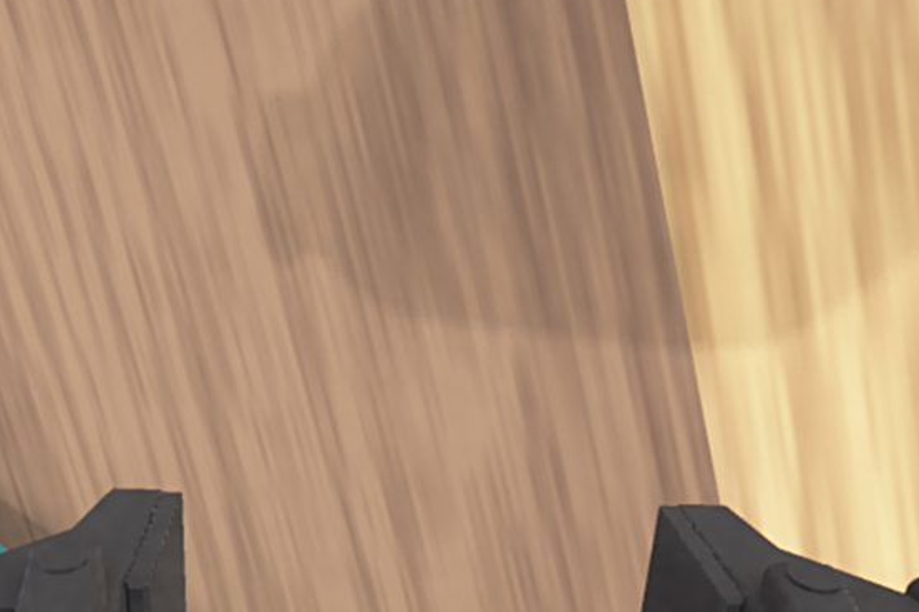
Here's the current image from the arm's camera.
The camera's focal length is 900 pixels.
gap fingertips the spot at (568,516): 9.9 centimeters.
left/right shift for the spot at (458,264): 1.5 centimeters right.
